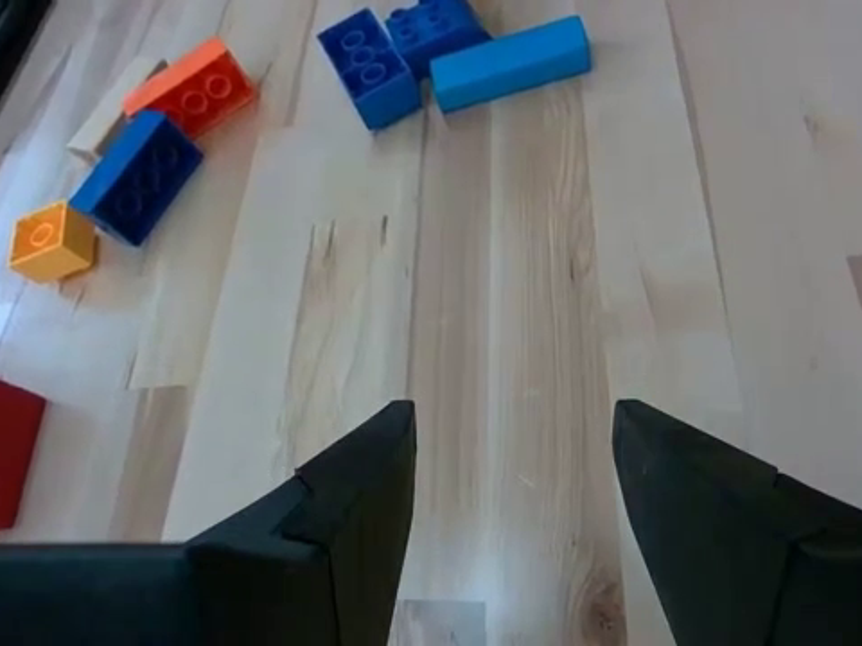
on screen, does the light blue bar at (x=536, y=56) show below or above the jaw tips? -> Above.
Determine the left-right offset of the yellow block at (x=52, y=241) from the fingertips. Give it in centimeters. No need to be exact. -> Left by 22 cm.
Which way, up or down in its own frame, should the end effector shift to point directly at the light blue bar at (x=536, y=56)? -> Up.
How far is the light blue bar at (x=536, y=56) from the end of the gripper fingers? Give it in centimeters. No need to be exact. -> 22 cm.
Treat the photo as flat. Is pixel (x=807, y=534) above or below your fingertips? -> Below.
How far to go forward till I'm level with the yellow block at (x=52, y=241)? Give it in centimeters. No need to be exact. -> 19 cm.
